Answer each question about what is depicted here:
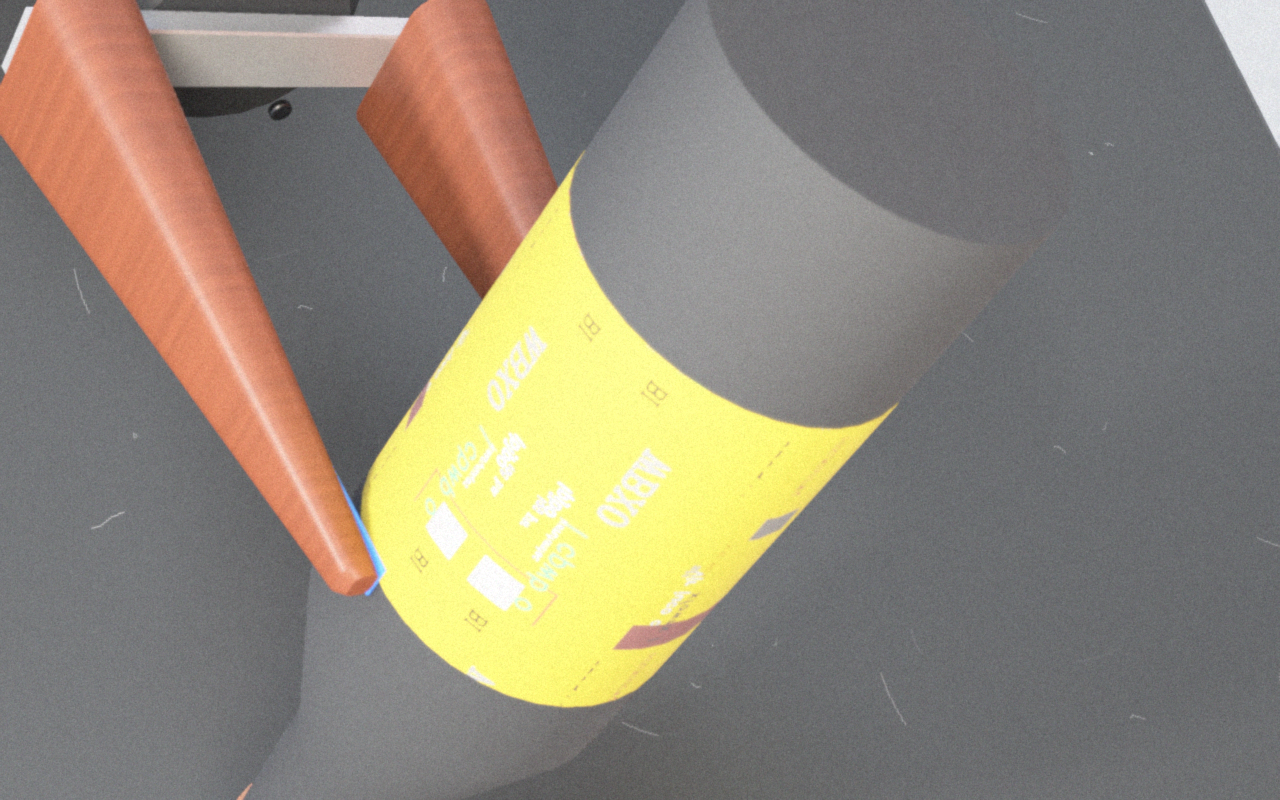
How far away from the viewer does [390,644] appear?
0.353m

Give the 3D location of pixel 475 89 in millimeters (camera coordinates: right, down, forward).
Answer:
(-32, -61, 424)

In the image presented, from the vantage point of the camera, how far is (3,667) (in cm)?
50.0

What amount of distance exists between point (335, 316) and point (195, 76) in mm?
132

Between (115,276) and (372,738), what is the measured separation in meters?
0.092

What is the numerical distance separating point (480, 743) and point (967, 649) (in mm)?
178

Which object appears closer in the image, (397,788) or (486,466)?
(486,466)

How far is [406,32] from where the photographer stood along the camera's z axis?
0.434 meters

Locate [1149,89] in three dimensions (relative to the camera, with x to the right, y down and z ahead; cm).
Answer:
(13.5, -8.2, 57.4)

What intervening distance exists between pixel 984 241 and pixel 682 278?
41 millimetres

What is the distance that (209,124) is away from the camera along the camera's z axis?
0.565 m

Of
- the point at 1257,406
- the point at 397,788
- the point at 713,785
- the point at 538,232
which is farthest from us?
the point at 1257,406

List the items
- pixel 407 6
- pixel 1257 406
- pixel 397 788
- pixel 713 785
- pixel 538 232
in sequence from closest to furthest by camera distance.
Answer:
pixel 538 232
pixel 397 788
pixel 713 785
pixel 1257 406
pixel 407 6

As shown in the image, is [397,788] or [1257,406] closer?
[397,788]

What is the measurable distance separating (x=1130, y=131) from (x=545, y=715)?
0.933 ft

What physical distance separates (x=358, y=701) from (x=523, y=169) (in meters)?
0.113

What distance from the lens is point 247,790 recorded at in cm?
43.4

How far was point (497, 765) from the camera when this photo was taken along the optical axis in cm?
36.5

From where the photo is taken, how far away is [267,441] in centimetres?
35.4

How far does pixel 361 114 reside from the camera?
448mm

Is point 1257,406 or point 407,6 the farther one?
point 407,6

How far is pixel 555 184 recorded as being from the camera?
1.385 ft

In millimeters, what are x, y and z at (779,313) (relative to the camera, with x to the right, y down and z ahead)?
(19, -12, 291)
